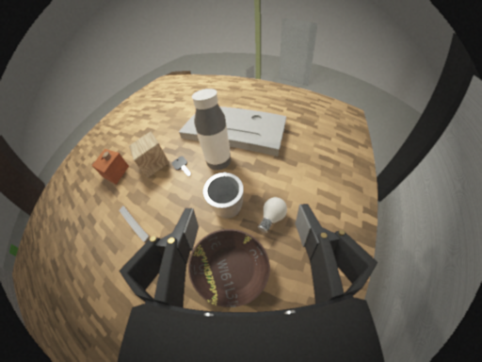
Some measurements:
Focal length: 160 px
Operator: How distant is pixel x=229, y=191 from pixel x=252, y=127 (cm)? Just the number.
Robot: 13.8
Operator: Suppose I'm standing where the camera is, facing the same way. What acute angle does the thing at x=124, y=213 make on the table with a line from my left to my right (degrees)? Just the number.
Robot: 34
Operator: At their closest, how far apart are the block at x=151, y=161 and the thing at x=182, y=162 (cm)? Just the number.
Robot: 0.6
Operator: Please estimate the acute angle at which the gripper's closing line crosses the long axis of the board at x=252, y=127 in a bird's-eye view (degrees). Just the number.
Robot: 19
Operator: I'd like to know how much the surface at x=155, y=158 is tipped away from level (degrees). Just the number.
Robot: 90
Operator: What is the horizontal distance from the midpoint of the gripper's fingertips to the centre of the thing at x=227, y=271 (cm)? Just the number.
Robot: 4.5
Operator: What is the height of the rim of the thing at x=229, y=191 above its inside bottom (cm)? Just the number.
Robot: 4.0
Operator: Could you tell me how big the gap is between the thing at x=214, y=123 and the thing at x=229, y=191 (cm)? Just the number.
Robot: 4.3
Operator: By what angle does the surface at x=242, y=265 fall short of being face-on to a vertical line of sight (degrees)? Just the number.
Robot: 0
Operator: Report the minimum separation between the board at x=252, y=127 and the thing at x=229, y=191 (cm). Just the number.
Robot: 9.0
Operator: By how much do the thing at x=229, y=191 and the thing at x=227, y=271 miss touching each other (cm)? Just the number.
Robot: 1.9
